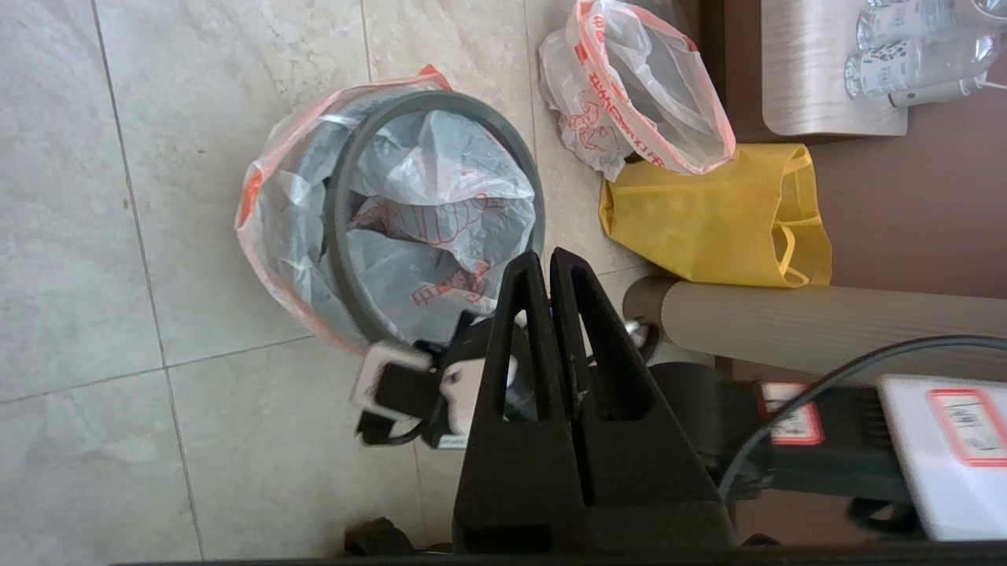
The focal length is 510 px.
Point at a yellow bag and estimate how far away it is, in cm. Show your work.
Position in the image: (709, 212)
Opposite edges: (600, 219), (820, 215)
Apparent size = sqrt((820 - 600)^2 + (219 - 215)^2) = 220 px
Actual size ≈ 37.6 cm
Depth = focal length * actual size / apparent size = 510 * 37.6 / 220 = 87.2 cm
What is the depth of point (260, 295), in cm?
66.6
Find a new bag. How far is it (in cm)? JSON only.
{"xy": [441, 197], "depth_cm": 49.8}
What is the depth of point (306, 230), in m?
0.429
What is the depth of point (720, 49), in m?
1.160
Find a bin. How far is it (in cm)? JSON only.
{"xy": [292, 237], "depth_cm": 41.8}
